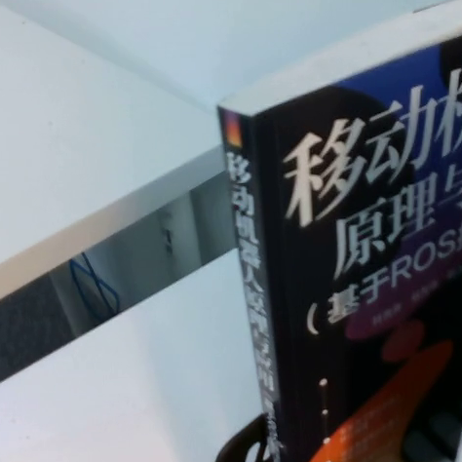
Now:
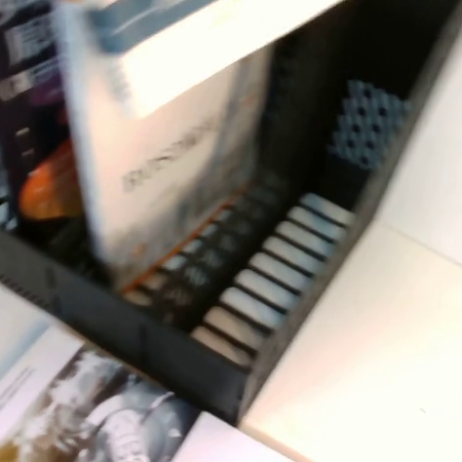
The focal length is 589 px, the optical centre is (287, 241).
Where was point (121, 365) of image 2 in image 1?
out of view
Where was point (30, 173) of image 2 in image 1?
[325, 440]
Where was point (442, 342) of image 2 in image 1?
out of view
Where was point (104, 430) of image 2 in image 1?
out of view
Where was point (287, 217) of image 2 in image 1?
out of view
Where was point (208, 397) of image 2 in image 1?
out of view
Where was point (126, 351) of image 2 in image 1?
out of view
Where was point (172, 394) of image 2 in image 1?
out of view
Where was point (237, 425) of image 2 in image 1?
out of view
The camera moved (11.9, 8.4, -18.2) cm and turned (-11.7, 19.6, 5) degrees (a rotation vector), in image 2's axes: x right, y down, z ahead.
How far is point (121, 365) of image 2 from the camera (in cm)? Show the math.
Match in image 1: out of view, so can't triangulate
Estimated depth ~ 45.7 cm
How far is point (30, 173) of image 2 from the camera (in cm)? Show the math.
Match in image 1: (325, 440)
Lens distortion: small
With the camera's turn undone = (325, 440) rotated by (11.7, -19.6, -5) degrees = (134, 321)
Disparity in y = 321 - 173 = 148 px
Pixels from centre = 321 - 241 = 80 px
Depth = (focal length * move down - pixels from centre * move ahead) / disparity = (589 * 8.4 - 80 * (-18.2)) / 148 = (4947.6 - (-1456)) / 148 = 6403.6 / 148 = 43.3 cm
